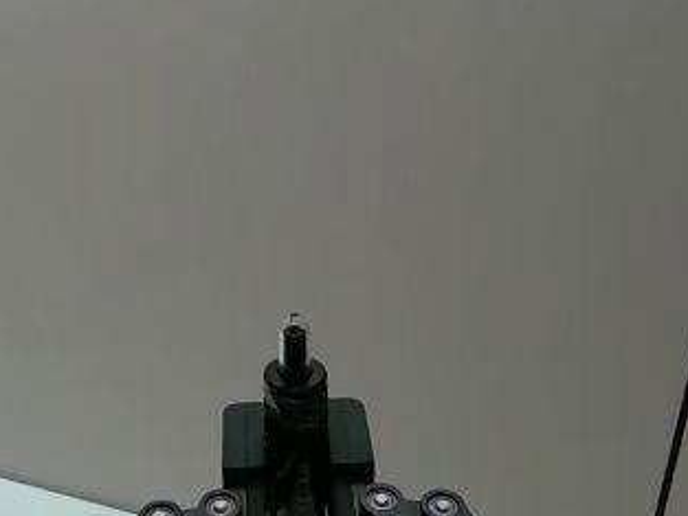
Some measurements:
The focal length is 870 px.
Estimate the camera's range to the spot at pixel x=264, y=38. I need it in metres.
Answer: approx. 0.436 m
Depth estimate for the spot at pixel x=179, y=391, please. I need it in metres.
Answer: approx. 0.509 m
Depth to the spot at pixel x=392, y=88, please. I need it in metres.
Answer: approx. 0.432 m
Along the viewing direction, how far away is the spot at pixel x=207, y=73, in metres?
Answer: approx. 0.448 m
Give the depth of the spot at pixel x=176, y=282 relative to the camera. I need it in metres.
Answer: approx. 0.488 m
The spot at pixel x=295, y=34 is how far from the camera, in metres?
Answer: approx. 0.432 m
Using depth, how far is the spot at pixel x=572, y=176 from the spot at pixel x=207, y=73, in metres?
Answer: approx. 0.192 m
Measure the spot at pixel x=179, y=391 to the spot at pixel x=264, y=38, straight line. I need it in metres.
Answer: approx. 0.212 m
